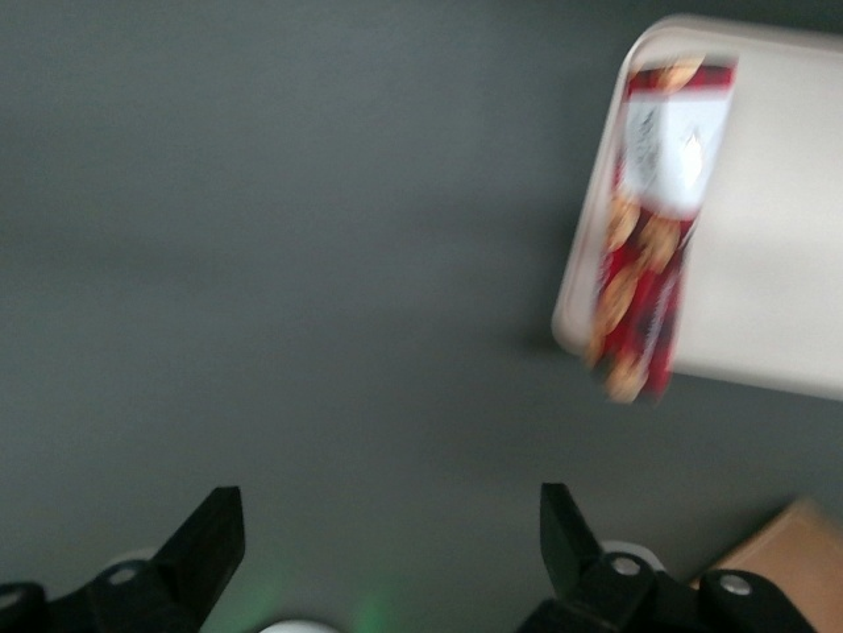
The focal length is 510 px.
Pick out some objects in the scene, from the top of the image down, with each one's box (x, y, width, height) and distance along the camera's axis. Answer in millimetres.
- white tray: [553, 17, 290, 383], 446 mm
- red snack package: [584, 57, 152, 345], 350 mm
- brown cardboard box: [714, 500, 129, 133], 518 mm

